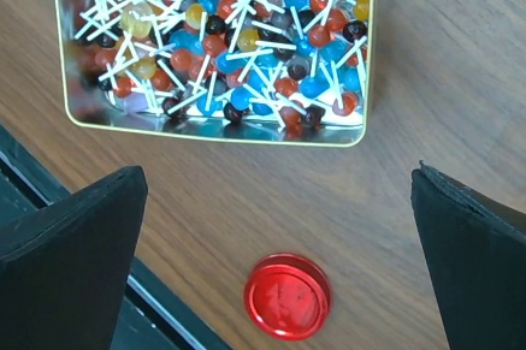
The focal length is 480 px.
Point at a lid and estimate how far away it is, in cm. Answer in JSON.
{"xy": [288, 294], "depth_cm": 33.5}
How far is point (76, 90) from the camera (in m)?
0.307
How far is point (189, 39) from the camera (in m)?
0.305
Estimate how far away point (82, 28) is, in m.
0.306
